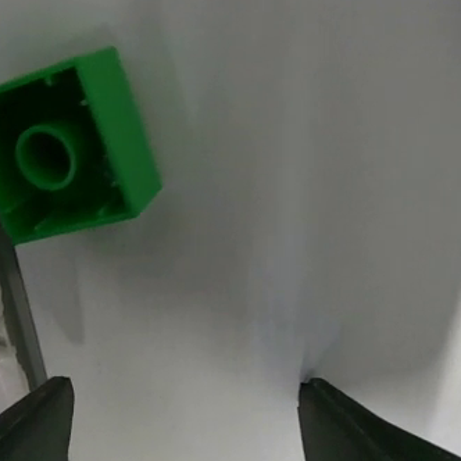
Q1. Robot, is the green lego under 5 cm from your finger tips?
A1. No.

